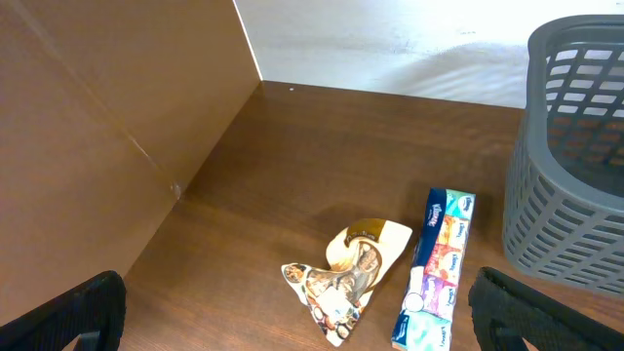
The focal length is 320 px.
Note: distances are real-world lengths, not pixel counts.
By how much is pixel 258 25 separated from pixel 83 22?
408 millimetres

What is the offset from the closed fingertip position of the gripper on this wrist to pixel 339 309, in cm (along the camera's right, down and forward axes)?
(4.3, 17.4, 39.6)

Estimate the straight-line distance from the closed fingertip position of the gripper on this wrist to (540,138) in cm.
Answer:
33.5

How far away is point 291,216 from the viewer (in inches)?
25.02

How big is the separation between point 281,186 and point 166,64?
333 mm

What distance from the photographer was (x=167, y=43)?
61.1cm

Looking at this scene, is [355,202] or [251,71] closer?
[355,202]

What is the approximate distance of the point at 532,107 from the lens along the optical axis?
340mm

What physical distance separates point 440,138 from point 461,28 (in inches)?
8.61

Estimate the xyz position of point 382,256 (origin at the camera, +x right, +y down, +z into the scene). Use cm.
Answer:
(11.5, 13.3, 52.1)

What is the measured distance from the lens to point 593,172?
541mm

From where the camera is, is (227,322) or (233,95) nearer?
(227,322)

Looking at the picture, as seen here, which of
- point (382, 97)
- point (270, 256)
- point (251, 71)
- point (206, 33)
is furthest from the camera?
point (251, 71)

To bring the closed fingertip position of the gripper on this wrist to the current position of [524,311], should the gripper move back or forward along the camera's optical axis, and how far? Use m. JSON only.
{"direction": "back", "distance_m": 0.021}

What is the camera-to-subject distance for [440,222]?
508mm

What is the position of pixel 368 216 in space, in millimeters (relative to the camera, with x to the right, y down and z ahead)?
(105, 77, 604)

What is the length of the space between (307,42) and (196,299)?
61.8 cm

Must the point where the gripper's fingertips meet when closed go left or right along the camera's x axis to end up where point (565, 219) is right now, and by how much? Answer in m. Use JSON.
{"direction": "right", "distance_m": 0.273}

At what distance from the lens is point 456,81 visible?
701 mm

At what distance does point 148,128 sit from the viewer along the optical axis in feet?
1.995

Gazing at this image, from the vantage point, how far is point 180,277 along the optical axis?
1.972ft

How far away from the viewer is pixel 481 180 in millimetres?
604

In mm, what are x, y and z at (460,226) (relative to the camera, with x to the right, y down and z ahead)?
(234, 80, 500)

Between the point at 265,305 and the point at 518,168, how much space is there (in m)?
0.442

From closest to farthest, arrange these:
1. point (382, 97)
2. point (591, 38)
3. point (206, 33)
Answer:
point (591, 38) → point (206, 33) → point (382, 97)

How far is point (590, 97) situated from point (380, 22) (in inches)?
15.41

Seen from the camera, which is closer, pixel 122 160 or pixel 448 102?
pixel 122 160
